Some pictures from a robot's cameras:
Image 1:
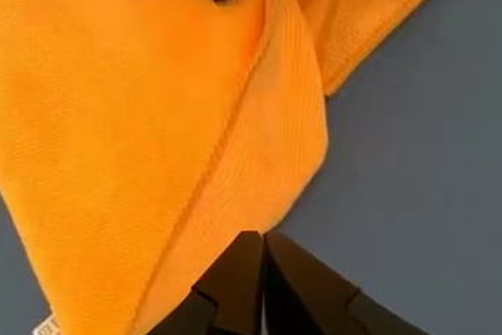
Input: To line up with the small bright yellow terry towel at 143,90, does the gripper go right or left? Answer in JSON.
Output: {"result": "left"}
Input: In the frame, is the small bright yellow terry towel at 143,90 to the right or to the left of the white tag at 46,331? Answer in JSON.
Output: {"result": "right"}
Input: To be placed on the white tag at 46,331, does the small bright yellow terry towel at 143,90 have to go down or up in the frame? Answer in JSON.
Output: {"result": "down"}
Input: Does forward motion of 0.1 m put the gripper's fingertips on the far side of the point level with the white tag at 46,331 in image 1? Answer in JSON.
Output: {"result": true}
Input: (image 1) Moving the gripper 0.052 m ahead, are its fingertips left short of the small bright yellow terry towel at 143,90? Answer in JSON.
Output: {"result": true}
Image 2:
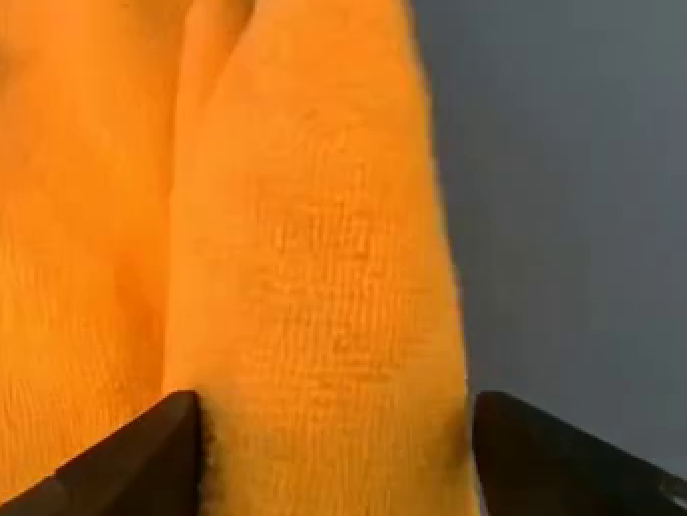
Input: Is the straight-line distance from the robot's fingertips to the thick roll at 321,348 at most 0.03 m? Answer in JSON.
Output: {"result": true}
